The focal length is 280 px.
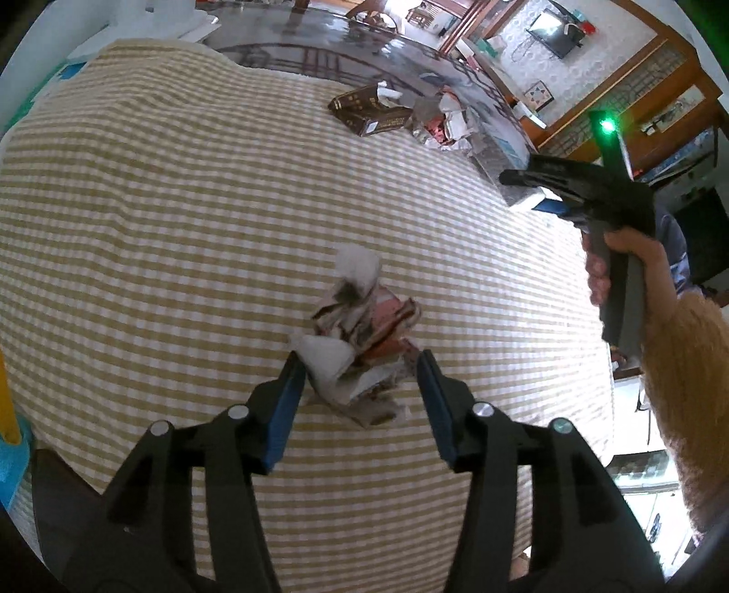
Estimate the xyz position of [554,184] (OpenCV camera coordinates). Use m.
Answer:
(0.179, -0.095, 0.203)

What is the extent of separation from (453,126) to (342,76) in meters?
0.165

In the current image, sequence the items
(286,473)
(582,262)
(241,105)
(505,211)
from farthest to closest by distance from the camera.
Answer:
(582,262) > (505,211) > (241,105) > (286,473)

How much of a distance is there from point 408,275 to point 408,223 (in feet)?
0.152

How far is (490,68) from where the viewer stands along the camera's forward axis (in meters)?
2.124

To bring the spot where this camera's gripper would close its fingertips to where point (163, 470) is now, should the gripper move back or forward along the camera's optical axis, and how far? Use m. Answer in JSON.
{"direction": "back", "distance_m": 0.085}

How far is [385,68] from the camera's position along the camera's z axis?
0.327 m

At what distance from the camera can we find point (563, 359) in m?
0.258

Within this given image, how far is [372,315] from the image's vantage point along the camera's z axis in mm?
121

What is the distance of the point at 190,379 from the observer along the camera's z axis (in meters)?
0.127

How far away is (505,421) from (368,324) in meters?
0.069

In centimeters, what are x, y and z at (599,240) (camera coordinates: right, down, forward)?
(20.9, -4.0, 17.8)

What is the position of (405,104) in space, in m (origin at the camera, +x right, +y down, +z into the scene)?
(0.054, -0.229, 0.299)

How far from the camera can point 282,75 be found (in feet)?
0.766

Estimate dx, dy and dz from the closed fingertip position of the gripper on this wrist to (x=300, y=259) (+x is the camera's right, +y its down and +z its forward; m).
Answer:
(-0.039, -0.052, 0.046)

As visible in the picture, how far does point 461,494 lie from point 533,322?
0.183 meters

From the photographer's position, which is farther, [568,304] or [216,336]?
[568,304]

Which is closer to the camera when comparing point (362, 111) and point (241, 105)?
point (241, 105)

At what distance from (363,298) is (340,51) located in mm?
395

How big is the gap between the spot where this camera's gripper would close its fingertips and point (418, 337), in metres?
0.072

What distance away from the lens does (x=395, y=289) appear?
7.73 inches

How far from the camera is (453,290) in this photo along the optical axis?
0.218 metres

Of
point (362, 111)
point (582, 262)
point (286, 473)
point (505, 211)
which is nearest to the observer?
point (286, 473)

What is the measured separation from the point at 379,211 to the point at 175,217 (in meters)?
0.151

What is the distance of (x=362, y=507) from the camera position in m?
0.135

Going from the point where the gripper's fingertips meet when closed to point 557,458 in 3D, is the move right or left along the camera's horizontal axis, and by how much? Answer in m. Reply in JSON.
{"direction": "right", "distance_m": 0.052}

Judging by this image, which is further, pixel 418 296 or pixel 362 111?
pixel 362 111
